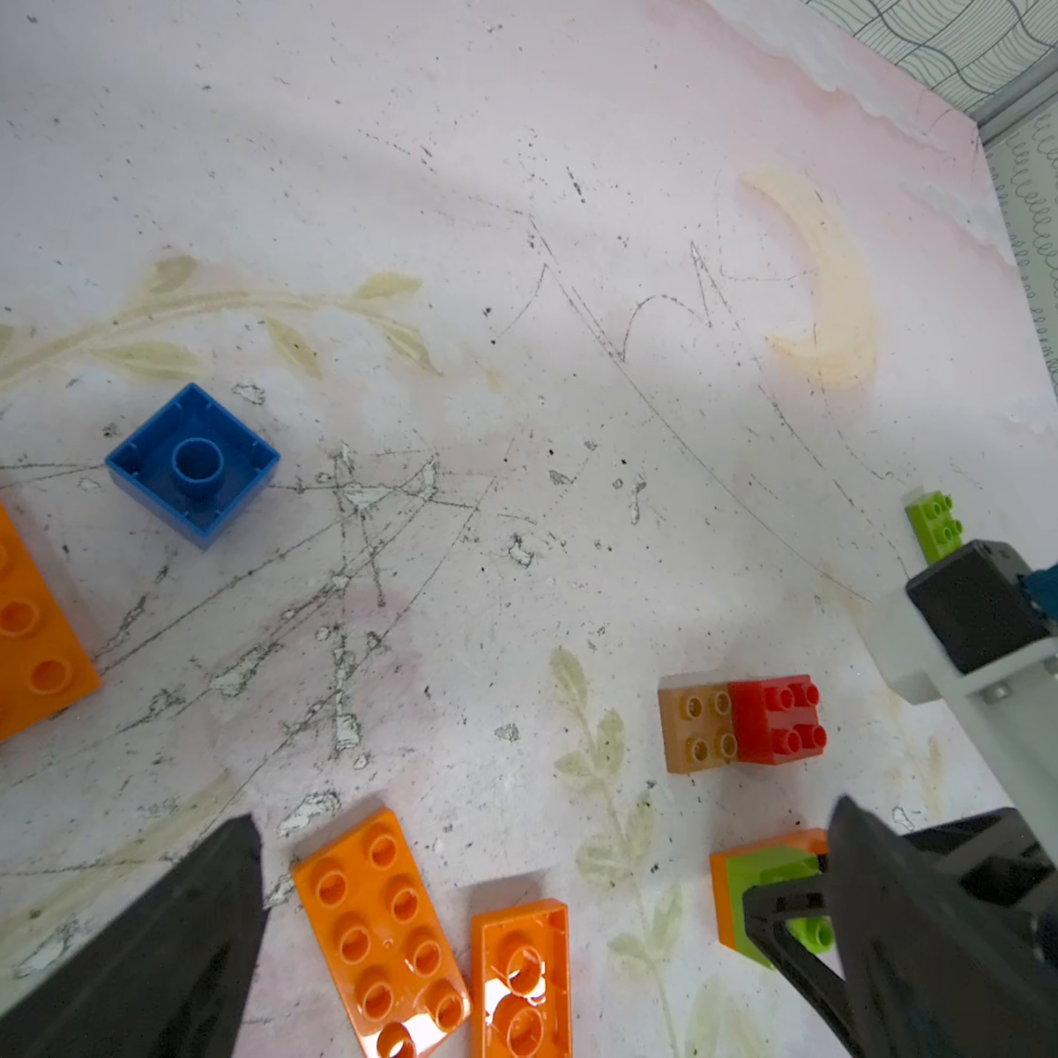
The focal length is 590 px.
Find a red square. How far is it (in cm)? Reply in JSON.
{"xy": [775, 707], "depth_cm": 24.5}
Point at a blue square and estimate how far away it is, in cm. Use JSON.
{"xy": [193, 465], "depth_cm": 17.4}
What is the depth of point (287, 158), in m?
0.231
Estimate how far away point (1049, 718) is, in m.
0.163
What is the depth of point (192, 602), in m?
0.181
